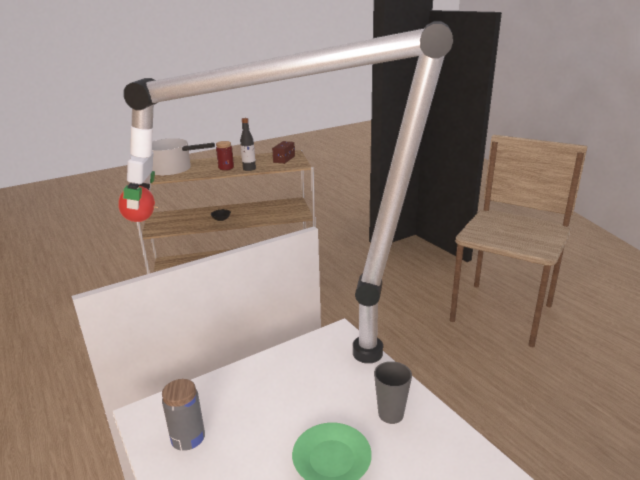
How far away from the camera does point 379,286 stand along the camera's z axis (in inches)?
44.90

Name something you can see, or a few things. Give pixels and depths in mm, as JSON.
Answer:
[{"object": "cup", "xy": [392, 395], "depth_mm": 1000}, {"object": "plate", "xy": [331, 453], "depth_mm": 979}]

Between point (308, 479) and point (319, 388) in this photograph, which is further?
point (319, 388)

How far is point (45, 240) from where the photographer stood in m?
3.500

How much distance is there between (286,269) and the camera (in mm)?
1399

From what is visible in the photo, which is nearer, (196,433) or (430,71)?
(430,71)

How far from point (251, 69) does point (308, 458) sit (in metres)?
0.752

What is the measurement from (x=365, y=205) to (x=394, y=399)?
9.725 feet

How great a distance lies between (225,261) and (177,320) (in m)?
0.189

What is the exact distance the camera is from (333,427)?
3.357 ft

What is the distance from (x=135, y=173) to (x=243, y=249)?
33.6 centimetres

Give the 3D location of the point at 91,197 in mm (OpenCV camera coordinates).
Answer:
(-1895, -353, 4213)

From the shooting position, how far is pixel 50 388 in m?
2.185

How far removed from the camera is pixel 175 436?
0.978 m

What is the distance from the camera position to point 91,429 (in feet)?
6.474

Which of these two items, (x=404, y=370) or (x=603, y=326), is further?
(x=603, y=326)

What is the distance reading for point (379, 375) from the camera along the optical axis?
1.051 m

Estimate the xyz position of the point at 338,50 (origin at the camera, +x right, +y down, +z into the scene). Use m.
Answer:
(0.034, -0.347, 0.930)
